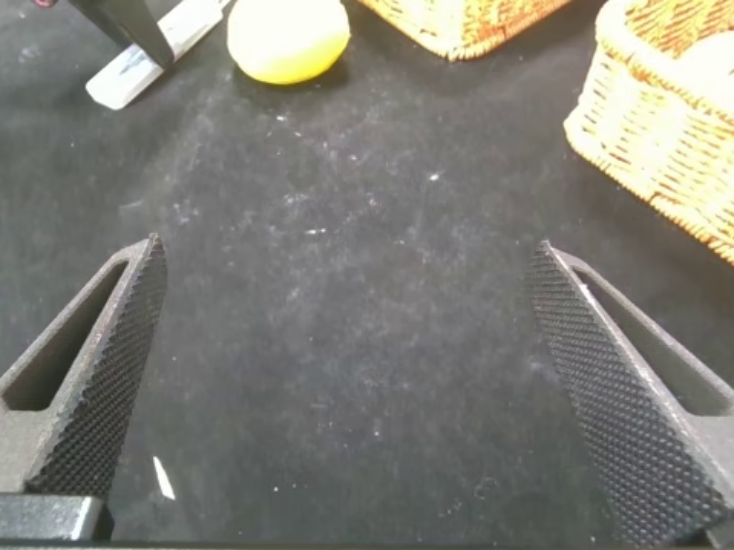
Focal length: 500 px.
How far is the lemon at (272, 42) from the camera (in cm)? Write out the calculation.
Physical size ≈ 7.9 cm
Edge pixels: (229, 42), (347, 42)
Apparent size = 347 - 229 = 118 px
Depth = focal length · physical size / apparent size = 500 · 7.9 / 118 = 33.5 cm
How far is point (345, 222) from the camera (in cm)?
28.4
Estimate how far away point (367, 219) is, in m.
0.282
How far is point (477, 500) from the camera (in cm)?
20.0
